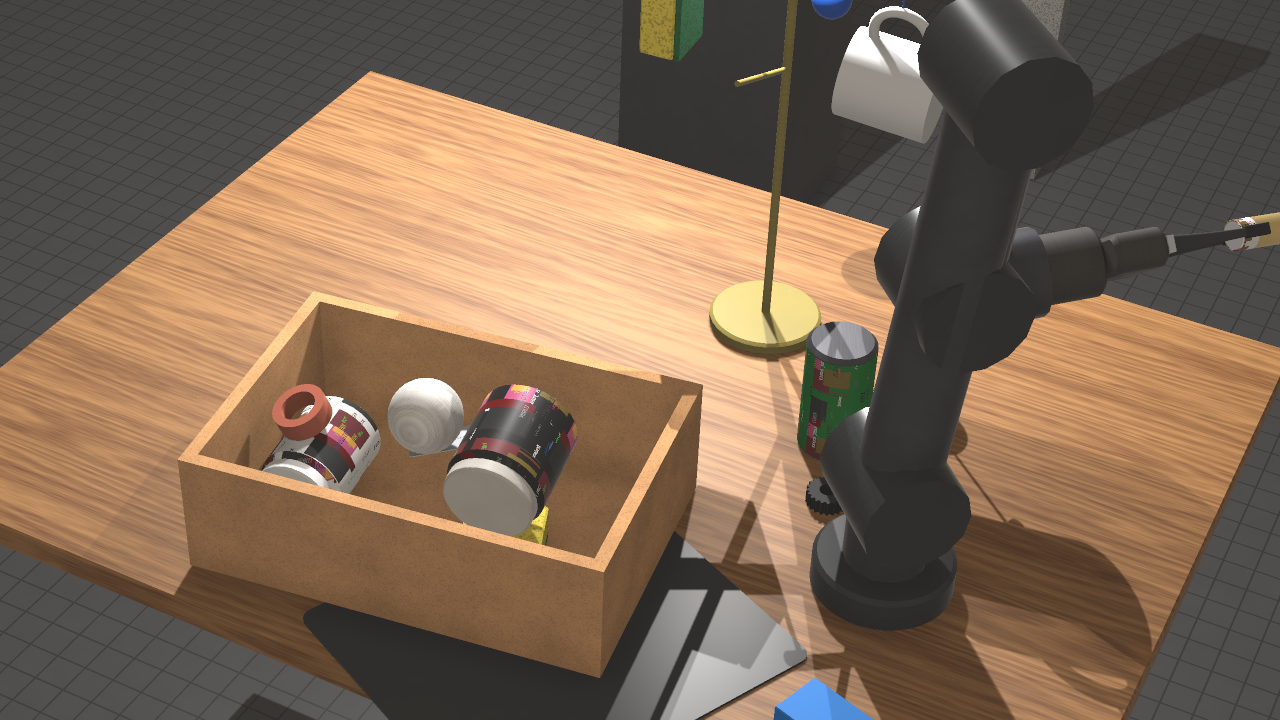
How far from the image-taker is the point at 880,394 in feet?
5.887

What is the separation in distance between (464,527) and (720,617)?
24.9 cm

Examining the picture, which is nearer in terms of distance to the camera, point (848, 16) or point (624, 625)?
point (624, 625)

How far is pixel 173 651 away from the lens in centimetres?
295.6

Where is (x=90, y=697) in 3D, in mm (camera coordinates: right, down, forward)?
(-720, 442, 2885)

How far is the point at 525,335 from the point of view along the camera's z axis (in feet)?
7.231

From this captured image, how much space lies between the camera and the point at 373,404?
2.084m

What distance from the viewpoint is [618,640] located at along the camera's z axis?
186.2cm

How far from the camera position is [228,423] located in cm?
189.8

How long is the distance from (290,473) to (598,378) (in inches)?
11.23

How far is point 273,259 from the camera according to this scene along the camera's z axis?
90.26 inches

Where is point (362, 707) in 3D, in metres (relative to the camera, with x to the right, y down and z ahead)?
(-0.364, 0.456, 2.888)

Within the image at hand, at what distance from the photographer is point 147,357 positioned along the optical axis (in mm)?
2154

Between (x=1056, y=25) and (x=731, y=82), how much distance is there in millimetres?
593

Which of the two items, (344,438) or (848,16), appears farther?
(848,16)

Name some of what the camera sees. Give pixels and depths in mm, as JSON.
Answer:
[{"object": "can", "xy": [834, 380], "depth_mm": 2001}, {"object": "gear", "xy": [821, 497], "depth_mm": 2002}]

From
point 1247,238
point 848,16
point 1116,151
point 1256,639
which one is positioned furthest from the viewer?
point 1116,151

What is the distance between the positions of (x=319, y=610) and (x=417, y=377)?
26.6cm
